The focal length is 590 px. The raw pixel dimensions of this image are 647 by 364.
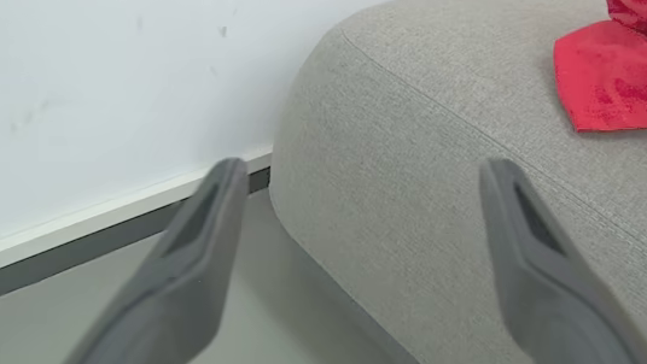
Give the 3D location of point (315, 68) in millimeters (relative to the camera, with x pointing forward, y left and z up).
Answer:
(529, 7, 103)

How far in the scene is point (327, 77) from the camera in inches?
20.32

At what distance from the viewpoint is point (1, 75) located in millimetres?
480

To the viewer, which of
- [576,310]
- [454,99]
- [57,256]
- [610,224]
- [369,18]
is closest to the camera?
[576,310]

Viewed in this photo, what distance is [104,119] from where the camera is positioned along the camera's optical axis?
0.57 metres

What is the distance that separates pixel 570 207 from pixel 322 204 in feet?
0.74

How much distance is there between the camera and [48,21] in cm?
47.5

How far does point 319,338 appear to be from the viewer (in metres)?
0.65

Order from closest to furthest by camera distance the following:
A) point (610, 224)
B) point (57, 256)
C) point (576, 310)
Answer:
point (576, 310)
point (610, 224)
point (57, 256)

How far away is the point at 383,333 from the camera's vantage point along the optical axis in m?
0.58

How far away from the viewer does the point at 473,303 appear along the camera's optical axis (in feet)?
1.49

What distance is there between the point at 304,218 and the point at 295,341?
5.87 inches

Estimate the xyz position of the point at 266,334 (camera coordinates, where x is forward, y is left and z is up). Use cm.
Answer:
(64.2, 5.9, -15.8)

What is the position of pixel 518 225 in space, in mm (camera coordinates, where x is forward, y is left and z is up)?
(92, -30, -7)

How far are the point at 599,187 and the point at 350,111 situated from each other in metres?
0.20

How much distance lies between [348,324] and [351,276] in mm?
134

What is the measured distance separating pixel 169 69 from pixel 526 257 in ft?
1.80

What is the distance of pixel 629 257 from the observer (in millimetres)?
379

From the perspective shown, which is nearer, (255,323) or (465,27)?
(465,27)

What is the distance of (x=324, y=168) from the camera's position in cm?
53.5

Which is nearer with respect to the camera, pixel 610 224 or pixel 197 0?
pixel 610 224

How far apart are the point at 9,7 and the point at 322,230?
0.32 meters
